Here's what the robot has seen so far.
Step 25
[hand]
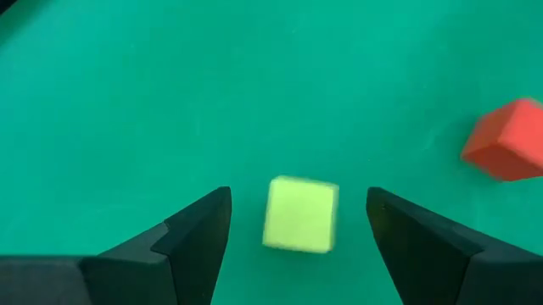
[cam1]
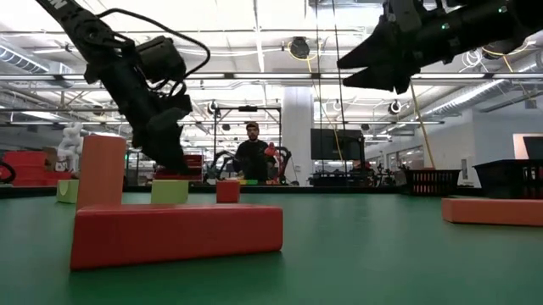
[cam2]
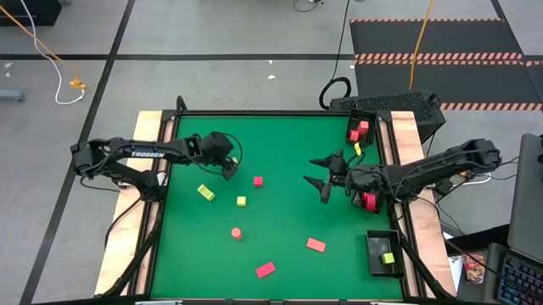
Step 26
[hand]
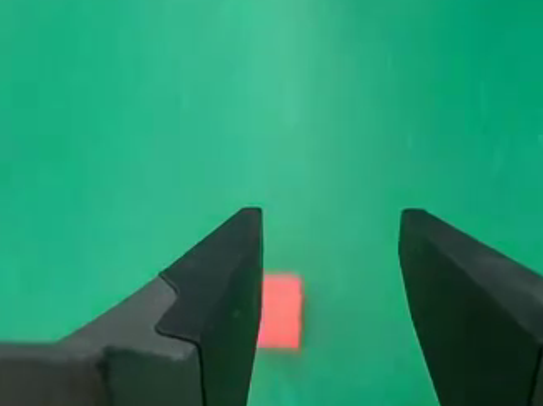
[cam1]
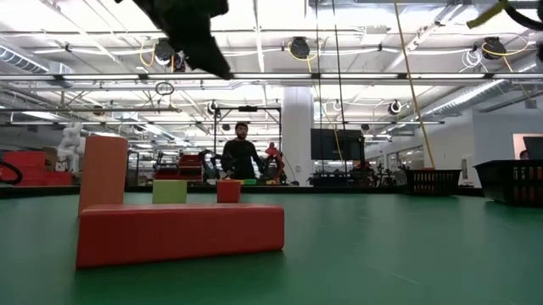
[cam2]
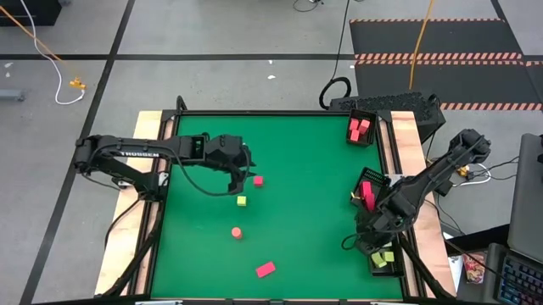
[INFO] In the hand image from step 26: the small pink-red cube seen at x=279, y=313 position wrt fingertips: 0.01 m left / 0.11 m down / 0.12 m forward
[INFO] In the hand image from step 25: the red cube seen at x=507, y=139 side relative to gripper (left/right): Right
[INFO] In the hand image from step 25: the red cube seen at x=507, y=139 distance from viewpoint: 0.13 m
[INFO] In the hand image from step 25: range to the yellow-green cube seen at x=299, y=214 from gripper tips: 0.02 m
